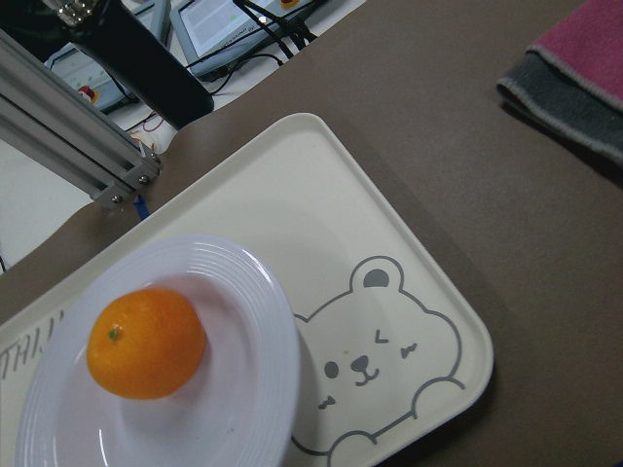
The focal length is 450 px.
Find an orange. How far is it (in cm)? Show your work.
Pixel: (146, 345)
Endpoints: (89, 343), (205, 343)
Size in pixels = 205 - 89 = 116 px
Physical size: about 7.2 cm
Distance from the camera = focal length * physical size / size in pixels = 450 * 7.2 / 116 = 27.9 cm
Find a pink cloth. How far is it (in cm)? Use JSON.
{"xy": [582, 46], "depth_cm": 28.5}
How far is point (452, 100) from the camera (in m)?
0.329
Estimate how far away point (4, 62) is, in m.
0.319
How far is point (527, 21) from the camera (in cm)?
33.3
